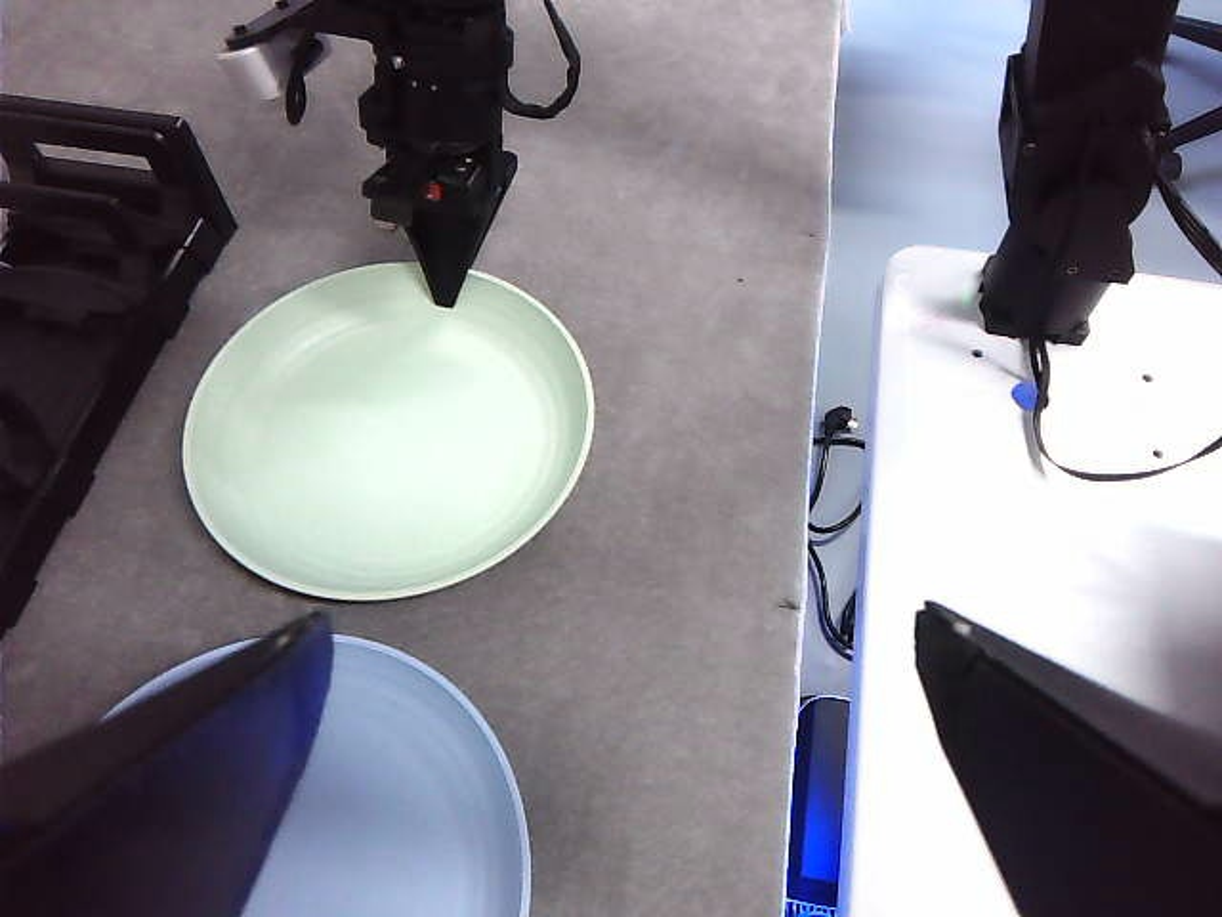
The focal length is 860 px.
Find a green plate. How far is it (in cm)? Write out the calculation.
Position in the image: (384, 440)
Endpoints: (186, 481), (590, 380)
Span in pixels = √((590 - 186)² + (481 - 380)²) = 416 px
True span ≈ 20.1 cm
Depth = focal length · true span / span in pixels = 860 · 20.1 / 416 = 41.6 cm
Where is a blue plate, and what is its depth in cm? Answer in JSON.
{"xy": [411, 805], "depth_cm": 35.6}
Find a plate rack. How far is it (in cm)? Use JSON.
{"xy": [77, 251], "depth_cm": 48.4}
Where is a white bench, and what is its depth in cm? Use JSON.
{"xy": [1032, 575], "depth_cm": 42.2}
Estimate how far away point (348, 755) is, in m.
0.36
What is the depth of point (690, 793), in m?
0.37
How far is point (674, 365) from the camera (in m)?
0.48
